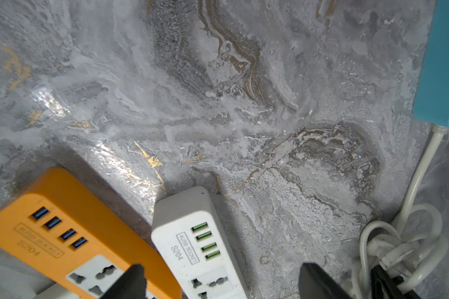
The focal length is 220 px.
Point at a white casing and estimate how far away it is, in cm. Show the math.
Location: (213, 276)
Endpoints: (175, 276), (232, 252)
Span in pixels = √((232 - 175)² + (276 - 252)²) = 62 px
Physical span ≈ 5.1 cm
Depth = focal length · physical span / span in pixels = 220 · 5.1 / 62 = 18.1 cm
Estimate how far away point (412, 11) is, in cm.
16.4
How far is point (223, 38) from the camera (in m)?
0.15
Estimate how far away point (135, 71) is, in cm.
14.6
